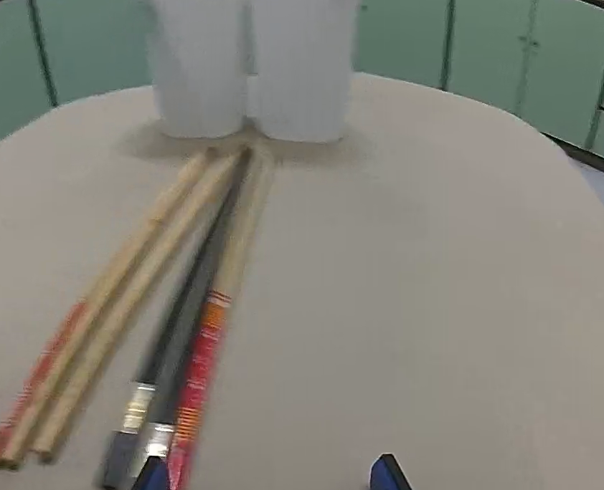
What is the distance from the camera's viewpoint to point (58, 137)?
367 millimetres

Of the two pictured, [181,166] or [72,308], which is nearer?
[72,308]

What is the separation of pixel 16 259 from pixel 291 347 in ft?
0.548

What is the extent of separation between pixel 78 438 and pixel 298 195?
0.566 feet

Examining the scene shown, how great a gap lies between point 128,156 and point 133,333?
18.6cm

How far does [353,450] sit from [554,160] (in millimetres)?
310

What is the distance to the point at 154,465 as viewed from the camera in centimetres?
9.9

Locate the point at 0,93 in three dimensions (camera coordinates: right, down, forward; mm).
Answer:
(-968, -578, 1164)

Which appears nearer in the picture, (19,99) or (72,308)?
(72,308)

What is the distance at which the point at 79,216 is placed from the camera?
240 mm

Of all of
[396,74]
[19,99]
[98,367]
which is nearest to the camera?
[98,367]

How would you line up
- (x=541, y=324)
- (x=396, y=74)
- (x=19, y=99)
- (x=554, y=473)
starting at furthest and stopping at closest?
(x=396, y=74)
(x=19, y=99)
(x=541, y=324)
(x=554, y=473)

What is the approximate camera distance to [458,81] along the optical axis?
1957mm

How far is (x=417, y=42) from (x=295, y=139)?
198.5 cm

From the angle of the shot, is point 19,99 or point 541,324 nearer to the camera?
point 541,324

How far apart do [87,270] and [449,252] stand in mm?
176

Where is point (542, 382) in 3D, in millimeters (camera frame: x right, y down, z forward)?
(93, 47, 144)

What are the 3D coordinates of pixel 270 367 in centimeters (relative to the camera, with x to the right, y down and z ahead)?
(-1.1, 4.3, 15.0)

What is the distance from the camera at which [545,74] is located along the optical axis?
1.675 meters

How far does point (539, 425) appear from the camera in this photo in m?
0.129

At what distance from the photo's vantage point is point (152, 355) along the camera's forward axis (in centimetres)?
15.0

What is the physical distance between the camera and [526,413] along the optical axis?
0.133 metres

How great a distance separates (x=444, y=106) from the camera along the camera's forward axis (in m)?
0.392
